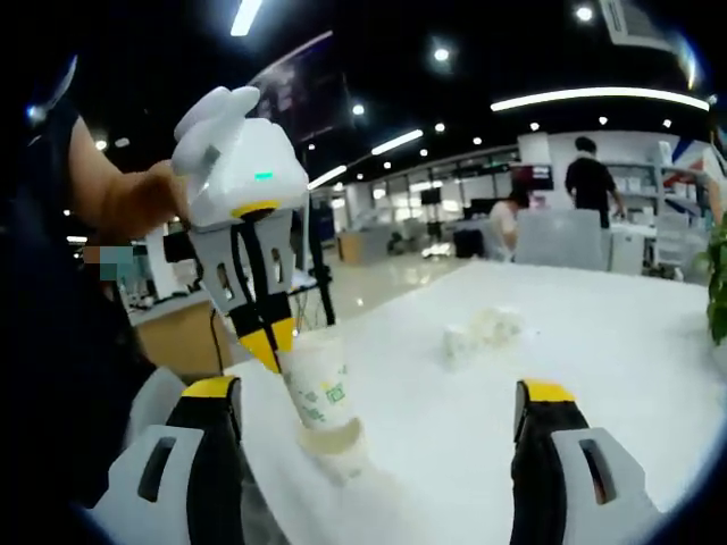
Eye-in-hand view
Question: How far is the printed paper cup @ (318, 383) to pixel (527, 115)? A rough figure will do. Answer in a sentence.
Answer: They're about 520 cm apart.

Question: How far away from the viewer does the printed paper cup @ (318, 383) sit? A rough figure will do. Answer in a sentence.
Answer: It's 18 cm away.

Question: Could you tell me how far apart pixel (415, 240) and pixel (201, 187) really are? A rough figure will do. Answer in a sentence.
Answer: I'd say 592 cm.

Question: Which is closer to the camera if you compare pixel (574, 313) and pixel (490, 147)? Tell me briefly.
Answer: Pixel (574, 313), it seems.

